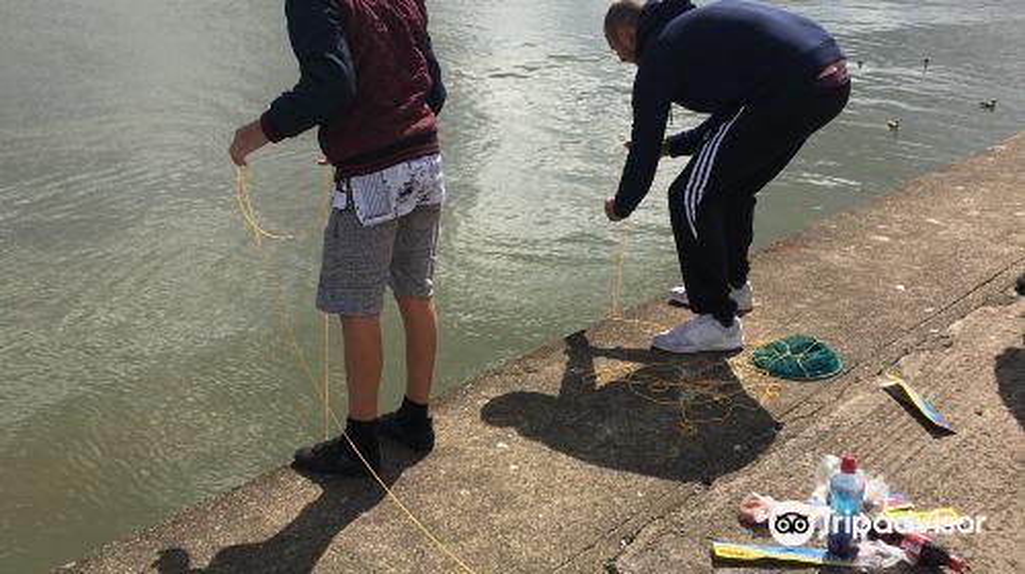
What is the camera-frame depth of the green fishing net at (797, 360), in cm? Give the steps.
Opposite edges: (751, 359), (842, 359)
True span parallel to the image plane ≈ 37.7 cm
Span in pixels = 842 - 751 = 91 px
Focal length ≈ 950 px
Distance = focal length · true span / span in pixels = 950 · 37.7 / 91 = 393.6 cm
